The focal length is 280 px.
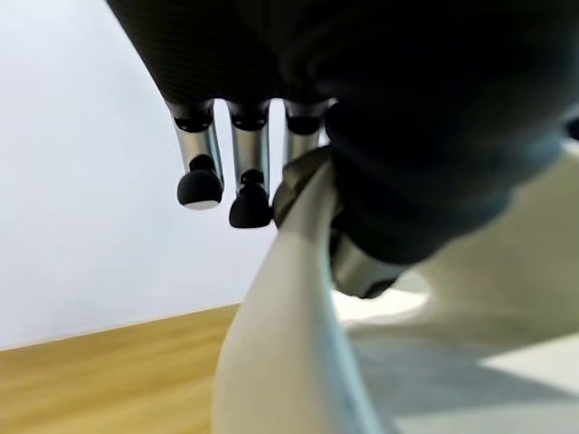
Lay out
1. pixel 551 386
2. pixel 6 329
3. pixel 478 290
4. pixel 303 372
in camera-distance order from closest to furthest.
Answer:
pixel 303 372, pixel 551 386, pixel 478 290, pixel 6 329

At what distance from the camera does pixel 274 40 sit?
0.045 meters

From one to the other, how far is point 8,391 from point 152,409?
68 millimetres

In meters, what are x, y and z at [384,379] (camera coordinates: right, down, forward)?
(0.030, 0.049, 0.097)

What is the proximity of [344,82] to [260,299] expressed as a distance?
0.048 metres

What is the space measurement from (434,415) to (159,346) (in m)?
0.149

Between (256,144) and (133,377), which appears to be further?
(133,377)

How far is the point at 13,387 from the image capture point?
13.5 centimetres

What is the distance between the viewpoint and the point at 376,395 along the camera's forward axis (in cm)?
9.0

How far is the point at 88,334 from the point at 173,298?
50 millimetres

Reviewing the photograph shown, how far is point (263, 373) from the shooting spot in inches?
2.37

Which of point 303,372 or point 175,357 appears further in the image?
point 175,357

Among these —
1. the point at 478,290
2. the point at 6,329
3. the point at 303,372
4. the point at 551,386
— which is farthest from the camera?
the point at 6,329

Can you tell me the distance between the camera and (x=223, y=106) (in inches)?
10.78

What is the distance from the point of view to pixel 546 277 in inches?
4.38

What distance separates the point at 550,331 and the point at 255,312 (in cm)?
12.4

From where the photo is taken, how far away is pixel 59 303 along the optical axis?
165mm

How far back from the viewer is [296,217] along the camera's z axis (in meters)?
0.066

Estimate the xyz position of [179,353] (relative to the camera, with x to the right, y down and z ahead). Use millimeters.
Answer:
(-69, 71, 168)

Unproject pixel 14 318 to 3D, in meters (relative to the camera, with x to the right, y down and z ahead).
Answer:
(-0.153, 0.046, 0.153)

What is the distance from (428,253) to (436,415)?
60 millimetres

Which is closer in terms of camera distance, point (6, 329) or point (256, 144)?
point (256, 144)

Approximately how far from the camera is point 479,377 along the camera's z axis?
0.372ft
